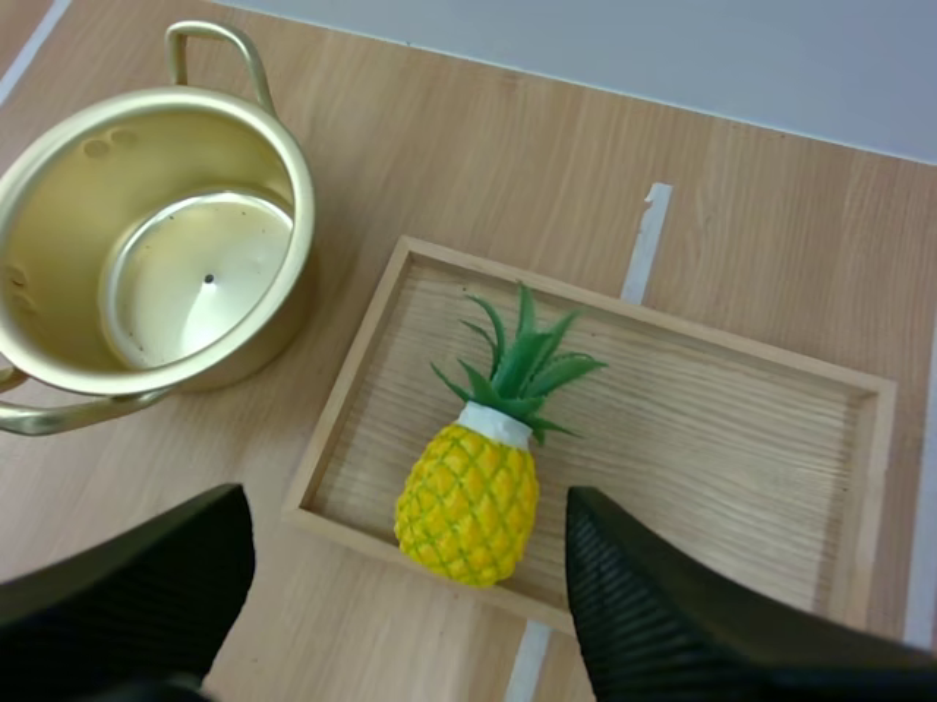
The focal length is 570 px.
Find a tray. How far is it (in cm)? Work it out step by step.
Position in the image: (731, 440)
Edges: (334, 388), (875, 553)
Size in the image = sqrt((875 - 334)**2 + (553 - 388)**2) = 566 px
Actual size ~ 26.1 cm
Distance = focal length * actual size / size in the image = 570 * 26.1 / 566 = 26.3 cm
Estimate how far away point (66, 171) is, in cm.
29.2
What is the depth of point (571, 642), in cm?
26.6
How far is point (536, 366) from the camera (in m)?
0.25
